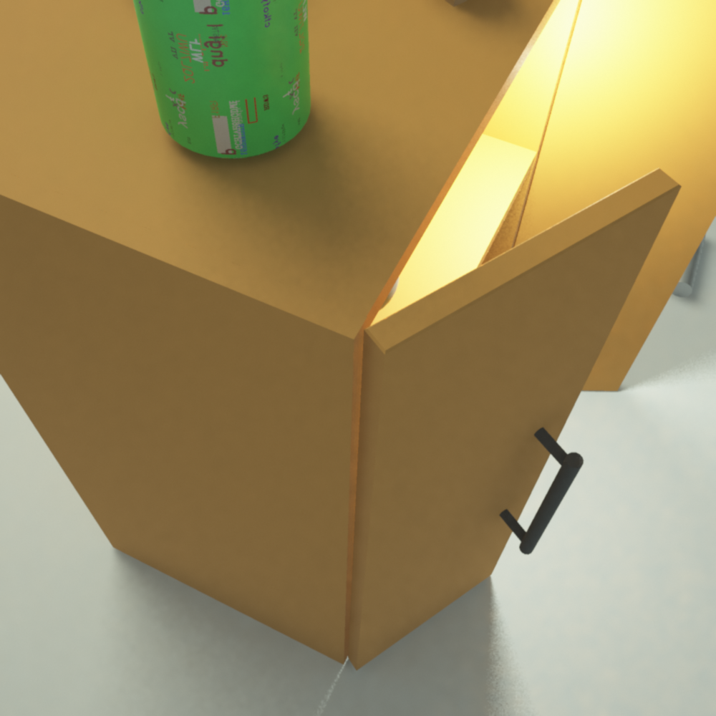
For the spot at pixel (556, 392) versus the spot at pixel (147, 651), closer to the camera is the spot at pixel (556, 392).
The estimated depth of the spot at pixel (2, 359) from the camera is 51.5 cm.
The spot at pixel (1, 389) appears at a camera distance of 91.1 cm.
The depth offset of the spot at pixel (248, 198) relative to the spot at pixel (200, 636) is -41.9 cm.
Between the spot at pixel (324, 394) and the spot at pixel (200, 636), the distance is 49.9 cm.
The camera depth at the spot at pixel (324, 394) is 35.6 cm.
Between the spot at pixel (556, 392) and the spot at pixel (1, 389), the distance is 67.2 cm.
